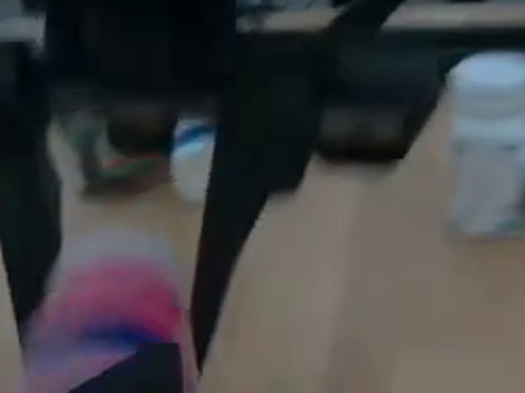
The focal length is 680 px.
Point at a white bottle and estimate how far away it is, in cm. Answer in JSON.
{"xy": [496, 76], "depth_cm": 31.8}
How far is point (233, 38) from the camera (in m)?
0.200
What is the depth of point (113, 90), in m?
0.201
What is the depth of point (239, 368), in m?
0.298
